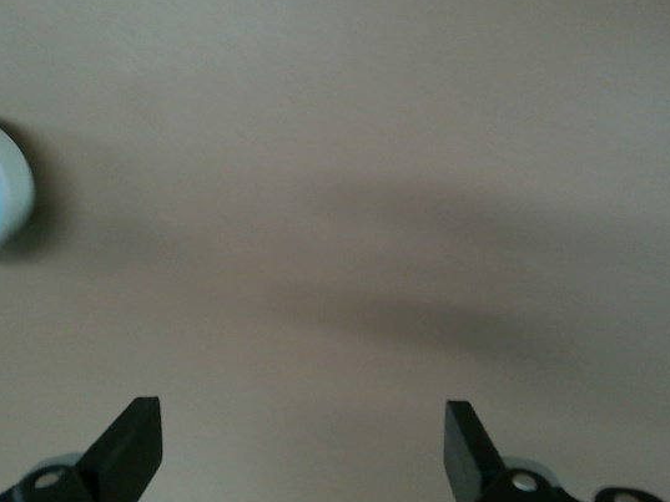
The estimated distance from the surface at (x=97, y=329) to the surface at (x=86, y=375) is 49 mm.
distance from the surface at (x=518, y=101) to the surface at (x=196, y=218) is roughly 258 mm
In camera coordinates, the surface at (x=625, y=331) has a depth of 385 mm.
The photo places the surface at (x=54, y=295) at a depth of 411 mm.
Between the surface at (x=518, y=101) and the surface at (x=97, y=329), the one that comes first in depth is the surface at (x=518, y=101).
The camera sees the surface at (x=196, y=218) at a depth of 383 mm.
